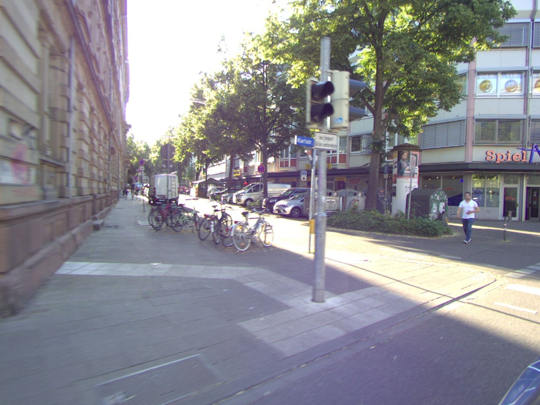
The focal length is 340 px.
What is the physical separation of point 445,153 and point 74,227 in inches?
911

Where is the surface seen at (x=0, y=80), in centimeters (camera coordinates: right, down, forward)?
(-299, -130, 371)

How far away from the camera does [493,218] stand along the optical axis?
21.6 m

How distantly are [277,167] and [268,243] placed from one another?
96.4 feet

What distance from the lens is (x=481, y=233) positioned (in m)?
13.8

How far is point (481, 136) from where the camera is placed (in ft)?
73.1

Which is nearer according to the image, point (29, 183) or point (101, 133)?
point (29, 183)

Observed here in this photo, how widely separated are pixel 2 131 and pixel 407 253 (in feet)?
26.8

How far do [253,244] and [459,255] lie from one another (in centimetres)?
523

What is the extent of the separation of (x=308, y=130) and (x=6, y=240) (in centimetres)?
2641

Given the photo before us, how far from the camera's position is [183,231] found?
36.6 ft

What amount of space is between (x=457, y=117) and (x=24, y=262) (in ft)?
81.7

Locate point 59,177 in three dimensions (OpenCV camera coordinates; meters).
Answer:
(-4.44, -0.51, 7.09)

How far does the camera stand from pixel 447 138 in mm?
23114

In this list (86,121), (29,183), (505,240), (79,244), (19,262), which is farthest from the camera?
(505,240)

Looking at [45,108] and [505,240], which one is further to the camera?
[505,240]

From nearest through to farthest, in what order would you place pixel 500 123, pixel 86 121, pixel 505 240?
pixel 86 121, pixel 505 240, pixel 500 123

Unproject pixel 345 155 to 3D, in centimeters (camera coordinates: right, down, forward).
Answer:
(676, -406, 3032)

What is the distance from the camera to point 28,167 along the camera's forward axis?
4.75 metres

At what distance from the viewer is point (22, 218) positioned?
4261 millimetres

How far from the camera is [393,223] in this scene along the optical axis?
1326cm

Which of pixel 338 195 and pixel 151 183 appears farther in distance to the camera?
pixel 151 183

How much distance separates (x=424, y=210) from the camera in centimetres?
1550
